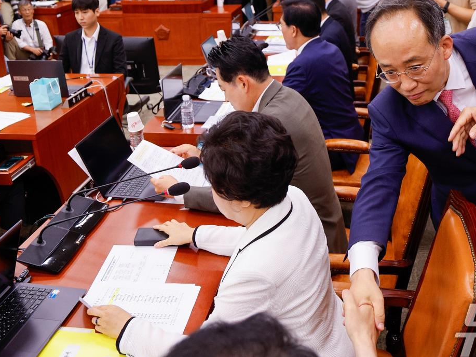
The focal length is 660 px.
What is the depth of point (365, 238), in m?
1.421
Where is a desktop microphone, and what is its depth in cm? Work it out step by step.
Location: (169, 192)
Opposite edges: (32, 243), (188, 184)
Apparent size = √((188 − 32)² + (243 − 184)²) = 167 px
Real size ≈ 43.5 cm
Depth = focal length × real size / apparent size = 660 × 43.5 / 167 = 171.9 cm
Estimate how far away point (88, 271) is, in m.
1.601
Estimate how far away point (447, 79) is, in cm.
150.7
